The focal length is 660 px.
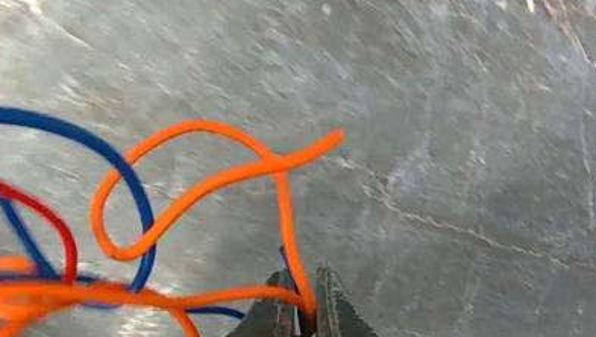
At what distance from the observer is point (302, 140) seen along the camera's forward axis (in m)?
0.17

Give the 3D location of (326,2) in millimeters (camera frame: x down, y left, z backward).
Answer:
(-41, -7, -163)

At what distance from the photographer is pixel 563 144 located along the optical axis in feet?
0.55

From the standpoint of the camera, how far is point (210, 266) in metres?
0.17

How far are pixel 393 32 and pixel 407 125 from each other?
0.076 feet

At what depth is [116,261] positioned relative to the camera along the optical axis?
0.17 m

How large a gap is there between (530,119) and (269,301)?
0.09 metres

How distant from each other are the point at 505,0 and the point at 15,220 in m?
0.13

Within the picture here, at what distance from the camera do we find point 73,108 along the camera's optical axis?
0.16 m

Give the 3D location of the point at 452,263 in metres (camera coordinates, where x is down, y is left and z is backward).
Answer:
(0.025, -0.041, -0.170)

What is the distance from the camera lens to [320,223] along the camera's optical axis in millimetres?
168

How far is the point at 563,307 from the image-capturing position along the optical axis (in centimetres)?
17.2

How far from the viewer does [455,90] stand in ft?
0.55

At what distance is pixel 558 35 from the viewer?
16.6cm

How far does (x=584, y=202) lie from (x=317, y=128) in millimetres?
73

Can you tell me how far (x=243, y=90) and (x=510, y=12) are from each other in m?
0.07

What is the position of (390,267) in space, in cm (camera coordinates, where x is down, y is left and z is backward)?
(2.6, -2.4, -17.0)

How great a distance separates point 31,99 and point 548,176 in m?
0.13
